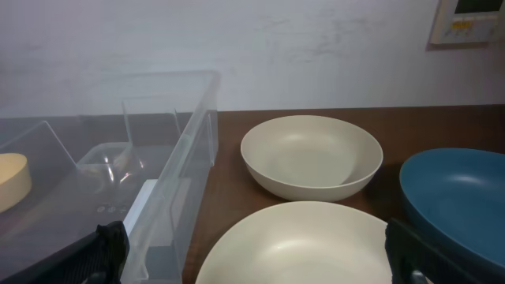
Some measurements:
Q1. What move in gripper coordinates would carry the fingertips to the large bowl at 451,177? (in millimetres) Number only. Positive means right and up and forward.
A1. (277, -121, 228)

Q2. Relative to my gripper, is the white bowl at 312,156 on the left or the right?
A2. right

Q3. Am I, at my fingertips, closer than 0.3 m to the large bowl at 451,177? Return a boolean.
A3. false

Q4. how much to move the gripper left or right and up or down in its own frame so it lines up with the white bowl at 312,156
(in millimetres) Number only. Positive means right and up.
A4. (104, -133)

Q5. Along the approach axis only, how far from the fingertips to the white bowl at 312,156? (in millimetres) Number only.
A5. 313

